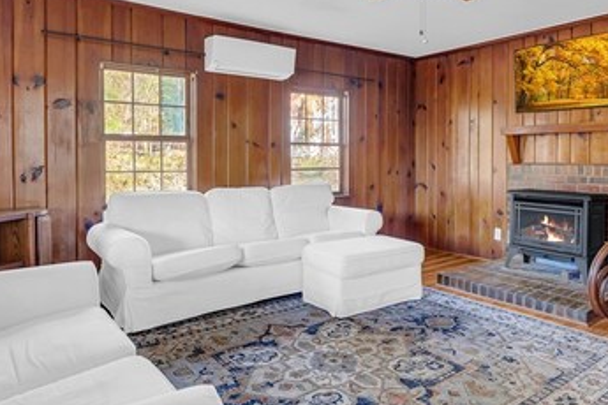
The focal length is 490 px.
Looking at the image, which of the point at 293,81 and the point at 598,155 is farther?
the point at 293,81

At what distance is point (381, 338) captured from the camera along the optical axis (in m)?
3.05

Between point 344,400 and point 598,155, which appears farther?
point 598,155

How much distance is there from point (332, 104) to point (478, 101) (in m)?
1.58

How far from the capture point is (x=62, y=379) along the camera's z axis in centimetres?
183

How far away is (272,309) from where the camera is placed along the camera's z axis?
3.74 metres

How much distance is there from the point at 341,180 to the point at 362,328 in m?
2.40

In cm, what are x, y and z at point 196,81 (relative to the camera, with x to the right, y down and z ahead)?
(-90, -107, 447)

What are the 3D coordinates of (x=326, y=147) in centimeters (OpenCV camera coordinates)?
(28, -61, 528)

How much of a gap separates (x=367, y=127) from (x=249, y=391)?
357 cm

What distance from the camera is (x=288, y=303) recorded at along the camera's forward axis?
385cm

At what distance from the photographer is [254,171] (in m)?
4.83

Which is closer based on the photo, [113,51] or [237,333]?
[237,333]

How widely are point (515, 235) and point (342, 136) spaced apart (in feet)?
6.84

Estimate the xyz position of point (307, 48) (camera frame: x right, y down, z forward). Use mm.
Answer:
(64, -1589, 5016)

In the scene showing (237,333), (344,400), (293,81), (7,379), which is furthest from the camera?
(293,81)

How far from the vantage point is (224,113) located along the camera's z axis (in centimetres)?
461

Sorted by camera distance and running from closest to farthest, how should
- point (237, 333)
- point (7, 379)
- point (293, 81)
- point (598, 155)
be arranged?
point (7, 379)
point (237, 333)
point (598, 155)
point (293, 81)

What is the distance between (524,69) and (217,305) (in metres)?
3.47

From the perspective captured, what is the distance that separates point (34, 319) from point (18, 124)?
203 centimetres

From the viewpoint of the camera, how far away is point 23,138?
154 inches

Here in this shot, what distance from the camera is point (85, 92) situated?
407 centimetres

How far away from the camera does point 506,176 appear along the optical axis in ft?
15.7
